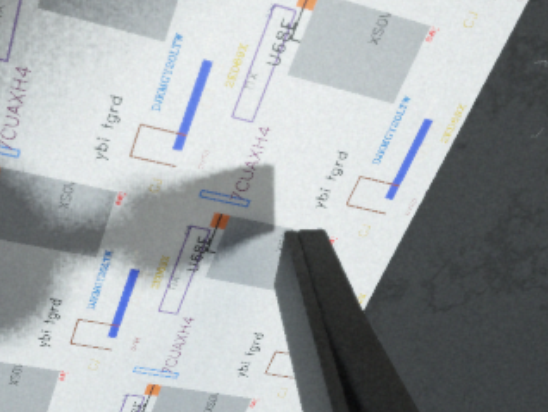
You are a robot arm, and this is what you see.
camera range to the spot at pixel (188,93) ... 117mm
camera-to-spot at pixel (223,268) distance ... 143mm
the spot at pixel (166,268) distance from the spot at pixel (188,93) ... 44mm
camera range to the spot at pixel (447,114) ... 139mm
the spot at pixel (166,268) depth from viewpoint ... 138mm
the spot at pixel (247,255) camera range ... 143mm
